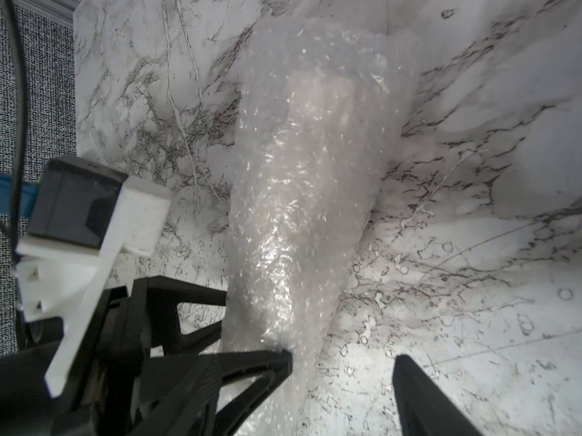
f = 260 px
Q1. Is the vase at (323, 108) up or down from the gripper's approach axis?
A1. up

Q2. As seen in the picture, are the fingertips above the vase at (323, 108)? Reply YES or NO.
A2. NO

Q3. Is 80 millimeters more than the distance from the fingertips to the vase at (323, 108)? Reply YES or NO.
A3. NO

